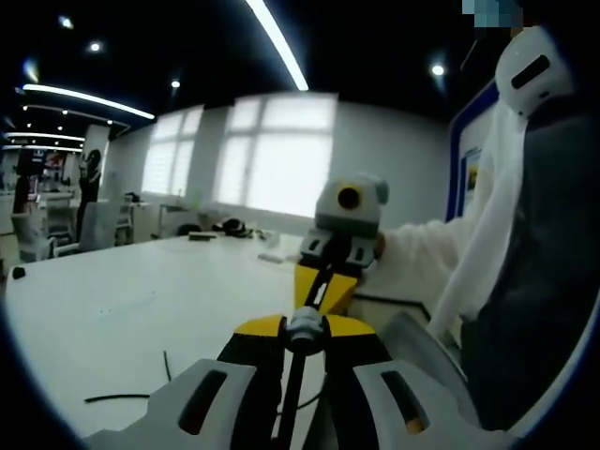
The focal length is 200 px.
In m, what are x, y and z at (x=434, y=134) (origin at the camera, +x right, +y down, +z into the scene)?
(1.785, -1.232, 2.053)

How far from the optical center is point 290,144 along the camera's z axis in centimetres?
252.1

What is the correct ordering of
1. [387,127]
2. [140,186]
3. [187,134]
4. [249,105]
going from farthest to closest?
[140,186] > [187,134] > [249,105] > [387,127]

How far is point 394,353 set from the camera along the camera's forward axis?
24.3 centimetres

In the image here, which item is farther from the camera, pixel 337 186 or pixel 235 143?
pixel 235 143

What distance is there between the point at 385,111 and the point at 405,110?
297 mm

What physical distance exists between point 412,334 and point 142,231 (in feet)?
12.005

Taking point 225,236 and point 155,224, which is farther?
point 155,224

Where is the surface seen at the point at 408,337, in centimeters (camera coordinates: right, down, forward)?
(16.0, 17.1, 23.5)

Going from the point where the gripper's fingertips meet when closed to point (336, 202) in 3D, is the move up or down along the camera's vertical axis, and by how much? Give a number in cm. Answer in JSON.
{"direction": "up", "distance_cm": 8.5}

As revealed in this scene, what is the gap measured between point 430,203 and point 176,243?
8.879 ft

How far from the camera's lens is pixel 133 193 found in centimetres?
251.4

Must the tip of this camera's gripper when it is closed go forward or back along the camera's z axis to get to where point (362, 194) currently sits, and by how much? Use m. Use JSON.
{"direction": "forward", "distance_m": 0.094}

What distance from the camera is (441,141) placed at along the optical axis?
203.7 centimetres

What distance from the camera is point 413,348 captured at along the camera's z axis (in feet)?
0.699

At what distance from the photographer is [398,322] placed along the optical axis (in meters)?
0.274

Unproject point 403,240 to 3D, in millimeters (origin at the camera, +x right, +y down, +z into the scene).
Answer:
(167, 25, 299)

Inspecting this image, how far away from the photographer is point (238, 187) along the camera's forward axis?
107.34 inches

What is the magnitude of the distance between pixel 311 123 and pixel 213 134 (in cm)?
161.1

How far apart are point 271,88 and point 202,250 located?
2.656 meters

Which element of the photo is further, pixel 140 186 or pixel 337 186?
pixel 140 186

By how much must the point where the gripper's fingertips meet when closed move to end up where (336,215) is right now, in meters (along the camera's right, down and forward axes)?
(0.034, -0.070, 0.107)

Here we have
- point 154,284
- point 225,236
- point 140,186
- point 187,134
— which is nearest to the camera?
point 154,284

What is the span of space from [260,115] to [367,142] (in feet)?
5.218

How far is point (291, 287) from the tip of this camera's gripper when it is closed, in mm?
758

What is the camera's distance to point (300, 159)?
250.9cm

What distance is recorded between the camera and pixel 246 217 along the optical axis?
2.744 metres
